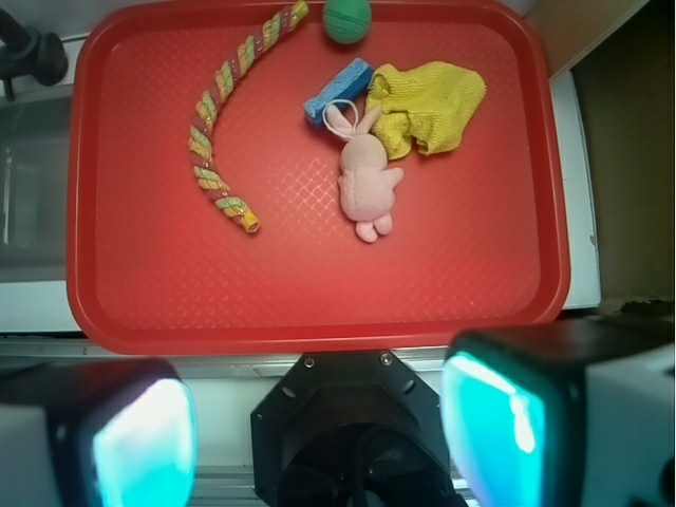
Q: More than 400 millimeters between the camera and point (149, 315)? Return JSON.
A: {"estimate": false}
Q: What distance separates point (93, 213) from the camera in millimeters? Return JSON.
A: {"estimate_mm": 279}
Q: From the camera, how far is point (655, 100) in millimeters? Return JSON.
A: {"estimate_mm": 221}
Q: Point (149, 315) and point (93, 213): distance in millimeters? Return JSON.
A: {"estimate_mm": 96}
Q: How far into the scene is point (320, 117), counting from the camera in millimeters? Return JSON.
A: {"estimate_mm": 265}
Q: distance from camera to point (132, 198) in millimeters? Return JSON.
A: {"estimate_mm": 281}
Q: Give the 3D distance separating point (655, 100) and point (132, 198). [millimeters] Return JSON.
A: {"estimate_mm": 408}
